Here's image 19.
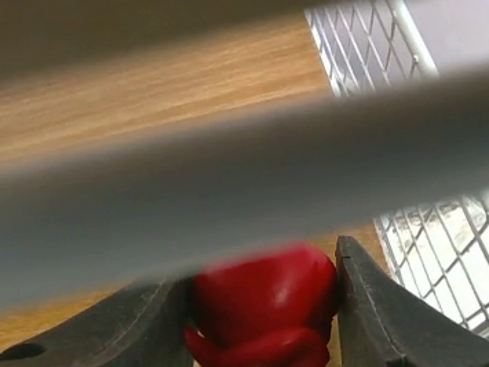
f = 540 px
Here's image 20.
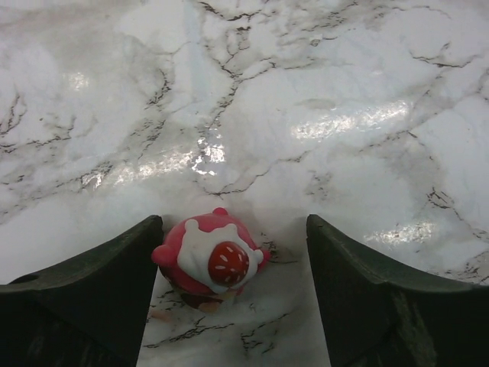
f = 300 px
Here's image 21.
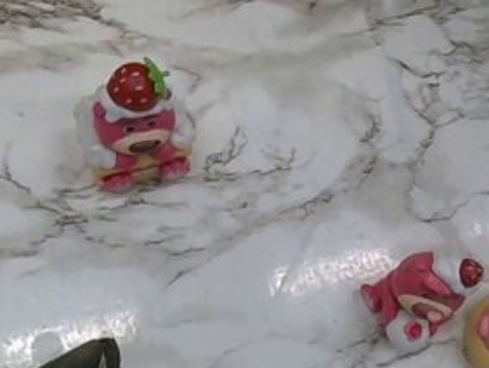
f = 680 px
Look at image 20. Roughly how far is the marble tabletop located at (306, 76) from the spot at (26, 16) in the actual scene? Just about 15.0 centimetres.
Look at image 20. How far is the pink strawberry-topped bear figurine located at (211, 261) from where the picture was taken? Roughly 9.3 centimetres from the viewpoint.
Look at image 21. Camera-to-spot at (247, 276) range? The depth is 35.1 centimetres.
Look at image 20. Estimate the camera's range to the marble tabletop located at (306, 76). Close to 15.3 centimetres.
